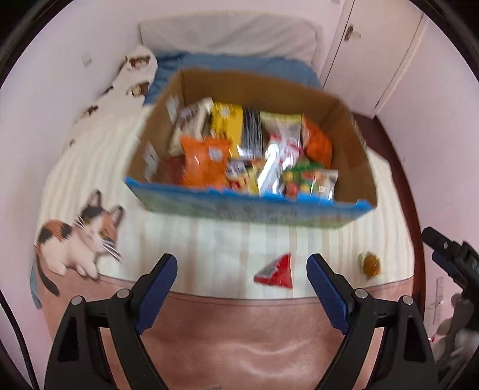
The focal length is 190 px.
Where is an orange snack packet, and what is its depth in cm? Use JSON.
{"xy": [207, 157], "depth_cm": 24.9}
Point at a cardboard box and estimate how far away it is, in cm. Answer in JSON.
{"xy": [255, 91], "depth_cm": 31.7}
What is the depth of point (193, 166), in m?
0.245
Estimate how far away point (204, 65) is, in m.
1.071
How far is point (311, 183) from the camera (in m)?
0.272
